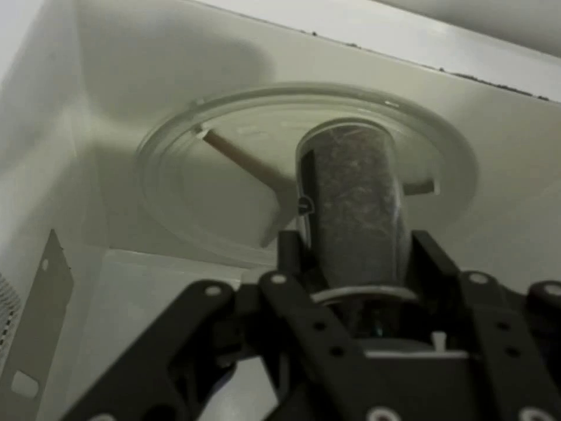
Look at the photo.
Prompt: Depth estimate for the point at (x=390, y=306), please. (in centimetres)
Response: about 13.8 cm

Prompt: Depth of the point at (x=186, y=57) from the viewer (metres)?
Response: about 0.242 m

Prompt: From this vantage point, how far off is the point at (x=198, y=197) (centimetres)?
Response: about 37.8 cm

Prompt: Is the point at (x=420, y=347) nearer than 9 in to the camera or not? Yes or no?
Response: yes

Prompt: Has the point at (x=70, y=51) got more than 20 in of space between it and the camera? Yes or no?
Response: no

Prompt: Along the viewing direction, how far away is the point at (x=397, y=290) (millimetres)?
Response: about 140 mm

